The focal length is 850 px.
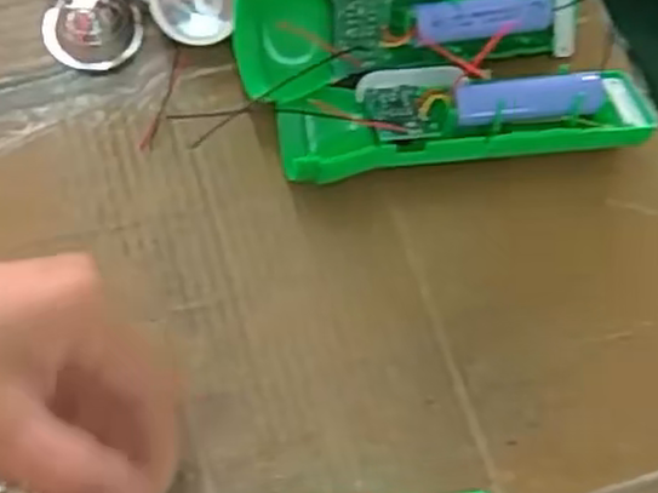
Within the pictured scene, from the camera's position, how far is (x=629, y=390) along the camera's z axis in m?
0.342

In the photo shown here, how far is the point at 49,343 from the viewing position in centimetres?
25.4

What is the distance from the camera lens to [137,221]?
1.204 feet

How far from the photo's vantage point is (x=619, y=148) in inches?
15.15

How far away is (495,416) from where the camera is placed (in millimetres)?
338

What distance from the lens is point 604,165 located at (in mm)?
385

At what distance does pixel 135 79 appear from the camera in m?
0.394

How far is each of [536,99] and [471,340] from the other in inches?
4.20

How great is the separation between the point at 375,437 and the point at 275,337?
5.7 cm

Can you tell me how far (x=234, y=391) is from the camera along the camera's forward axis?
33.9 centimetres

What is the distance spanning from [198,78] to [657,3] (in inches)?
9.37

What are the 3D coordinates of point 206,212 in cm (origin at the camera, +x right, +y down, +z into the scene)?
(-5.4, -1.4, 37.2)

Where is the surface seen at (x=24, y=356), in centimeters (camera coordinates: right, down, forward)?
(-9.1, 3.3, 25.1)

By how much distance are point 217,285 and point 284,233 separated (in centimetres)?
3.8

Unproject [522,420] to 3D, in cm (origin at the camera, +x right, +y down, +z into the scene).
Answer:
(7.7, 7.0, 33.8)

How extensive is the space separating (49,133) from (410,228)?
16.6 cm

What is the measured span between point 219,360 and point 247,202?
0.242 ft

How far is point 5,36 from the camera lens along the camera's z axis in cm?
38.9
